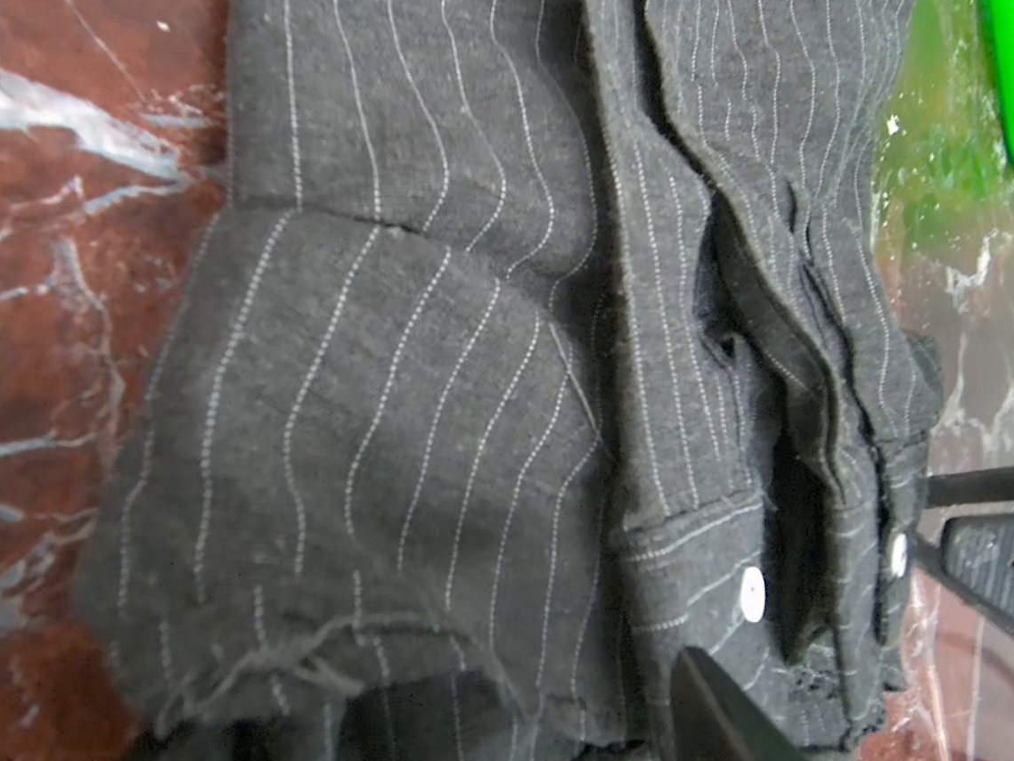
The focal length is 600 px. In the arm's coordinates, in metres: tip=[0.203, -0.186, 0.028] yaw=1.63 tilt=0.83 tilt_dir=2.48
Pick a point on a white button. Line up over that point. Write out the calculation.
White button: at (753, 593)
Where the gripper would land: (379, 644)
Offset right in the picture ≈ 0.083 m
Offset up in the picture ≈ 0.001 m
Picture right, in the arm's axes = (cos(yaw), sin(yaw)) = (cos(1.63), sin(1.63)) = (-0.059, 0.998)
Picture up, in the arm's axes = (-sin(yaw), cos(yaw)) = (-0.998, -0.059)
Move = offset right · picture right + offset up · picture up = 0.083 · (-0.059, 0.998) + 0.001 · (-0.998, -0.059) = (-0.006, 0.083) m
New position = tip + move = (0.203, -0.186) + (-0.006, 0.083) = (0.197, -0.103) m
Distance to move = √((-0.006)² + 0.083²) = 0.083 m
Lined up before the move (within 0.02 m)? 0.083 ≥ 0.02, so no
